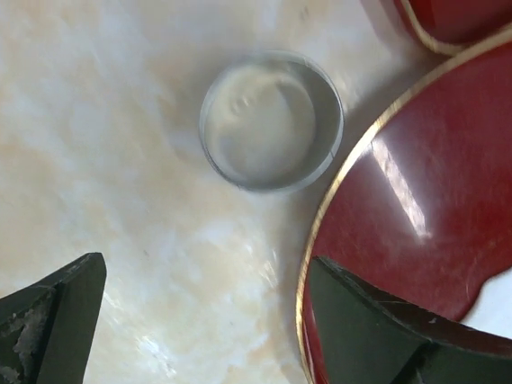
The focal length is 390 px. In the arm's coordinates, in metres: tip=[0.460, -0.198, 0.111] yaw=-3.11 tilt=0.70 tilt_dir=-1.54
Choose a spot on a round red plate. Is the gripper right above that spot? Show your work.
Round red plate: pixel (445, 179)
Where the gripper would land: (202, 221)
Offset right in the picture: about 0.149 m
Offset up in the picture: about 0.027 m
Picture right, in the arm's axes = (cos(yaw), sin(yaw)) = (cos(-3.11), sin(-3.11)) = (-1.000, -0.032)
Picture up, in the arm's axes = (-sin(yaw), cos(yaw)) = (0.032, -1.000)
Move = offset right * picture right + offset up * picture up = 0.149 * (-1.000, -0.032) + 0.027 * (0.032, -1.000) = (-0.148, -0.032) m
New position = tip + move = (0.460, -0.198) + (-0.148, -0.032) = (0.312, -0.230) m
Distance to move = sqrt((-0.148)^2 + (-0.032)^2) = 0.151 m
Lined up (within 0.02 m)? 0.151 >= 0.02, so no
